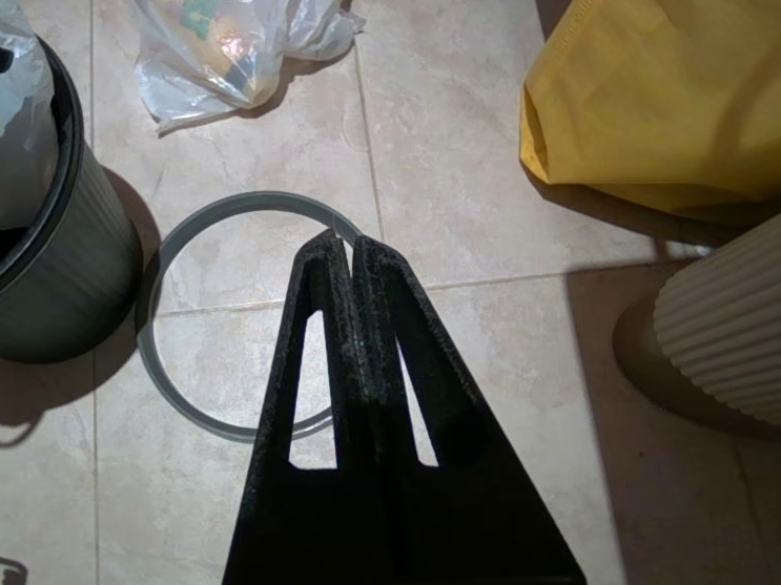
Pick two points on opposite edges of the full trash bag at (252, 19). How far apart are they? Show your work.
Real span ≈ 23.6 cm
Endpoints: (136, 19), (357, 19)
Span in the image = 357 - 136 = 221 px
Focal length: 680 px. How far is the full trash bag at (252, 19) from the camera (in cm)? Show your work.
Distance = focal length · real span / span in the image = 680 · 23.6 / 221 = 72.6 cm
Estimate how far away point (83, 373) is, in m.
0.67
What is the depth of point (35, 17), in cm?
77.3
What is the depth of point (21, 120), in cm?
44.4
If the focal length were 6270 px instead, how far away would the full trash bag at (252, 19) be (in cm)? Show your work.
Distance = focal length · real span / span in the image = 6270 · 23.6 / 221 = 669.6 cm
